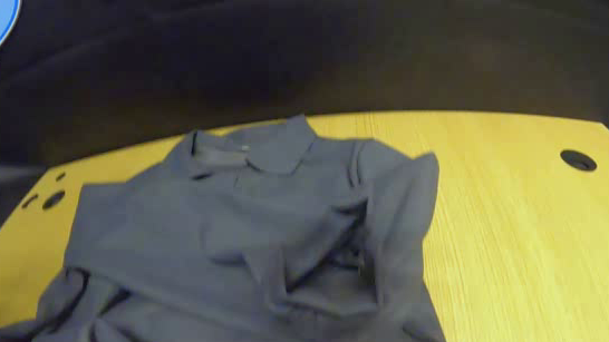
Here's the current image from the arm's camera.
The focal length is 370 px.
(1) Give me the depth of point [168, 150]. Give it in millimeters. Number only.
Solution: 576
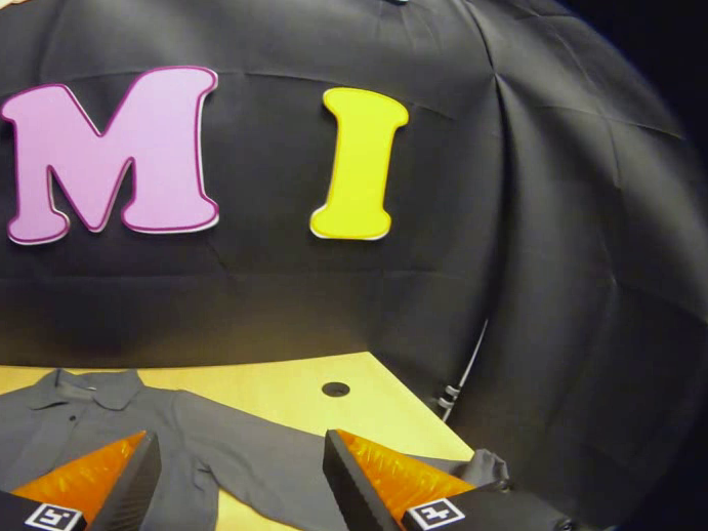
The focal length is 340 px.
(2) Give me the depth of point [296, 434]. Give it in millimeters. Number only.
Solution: 424
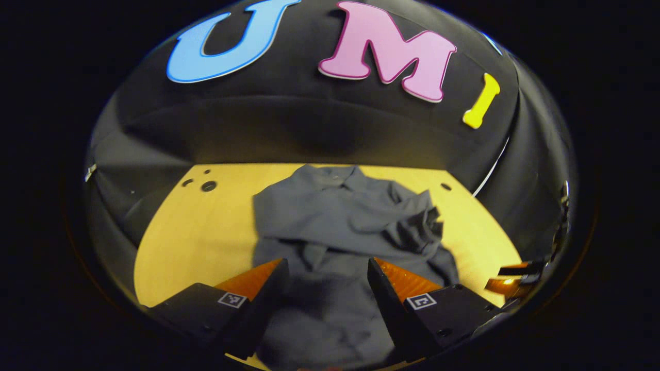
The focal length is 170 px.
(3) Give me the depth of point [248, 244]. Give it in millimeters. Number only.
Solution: 263
